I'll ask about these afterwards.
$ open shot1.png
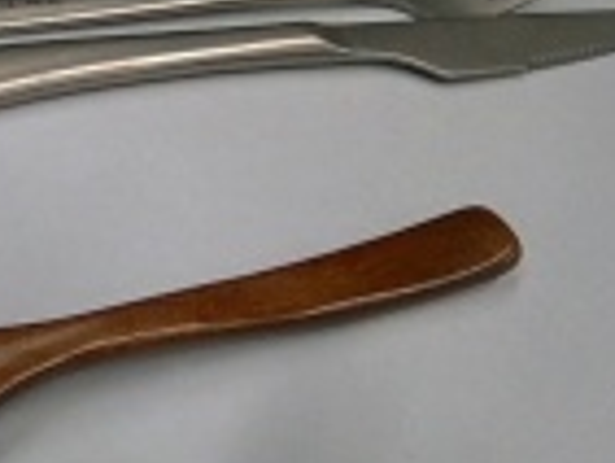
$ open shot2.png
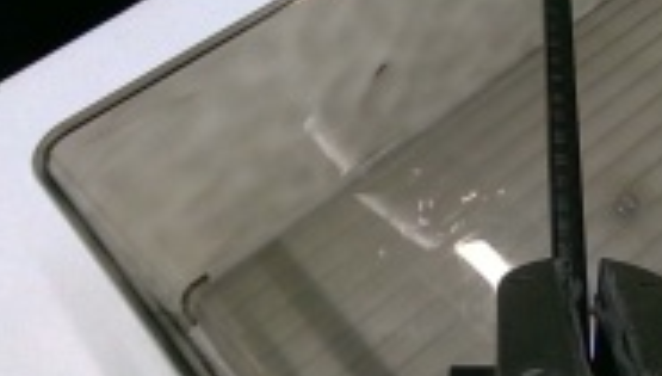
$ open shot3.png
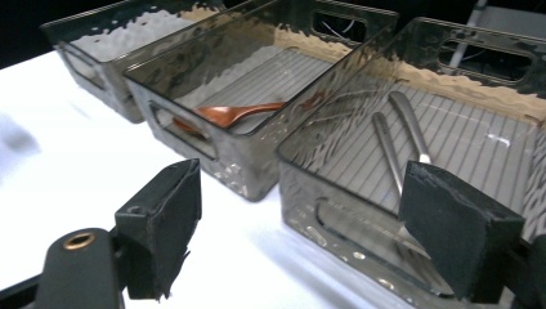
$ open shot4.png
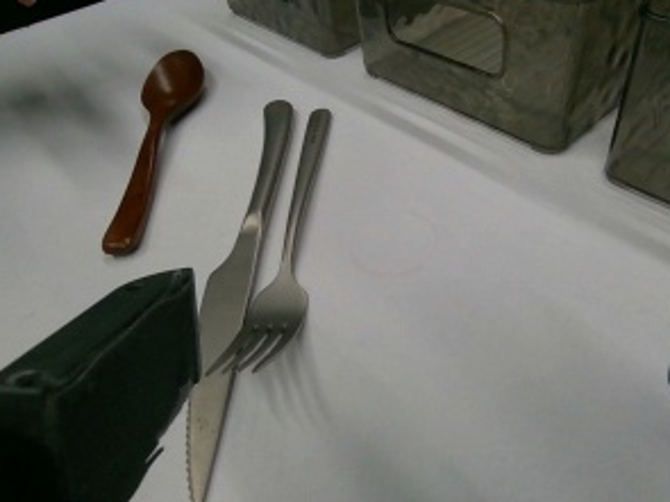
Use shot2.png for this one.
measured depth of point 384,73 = 26 cm
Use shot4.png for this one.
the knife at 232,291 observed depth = 21 cm
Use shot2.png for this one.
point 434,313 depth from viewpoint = 24 cm
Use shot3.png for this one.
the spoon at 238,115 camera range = 30 cm
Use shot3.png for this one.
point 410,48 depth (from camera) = 32 cm
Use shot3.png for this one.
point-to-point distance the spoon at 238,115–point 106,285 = 26 cm
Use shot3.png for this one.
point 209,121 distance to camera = 19 cm
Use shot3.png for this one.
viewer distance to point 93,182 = 26 cm
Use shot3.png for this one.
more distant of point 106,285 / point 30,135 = point 30,135
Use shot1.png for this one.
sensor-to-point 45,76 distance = 20 cm
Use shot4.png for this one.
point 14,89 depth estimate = 40 cm
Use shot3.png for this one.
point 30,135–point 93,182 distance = 13 cm
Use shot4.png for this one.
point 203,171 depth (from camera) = 28 cm
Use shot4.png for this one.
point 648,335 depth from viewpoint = 16 cm
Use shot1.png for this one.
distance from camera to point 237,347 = 18 cm
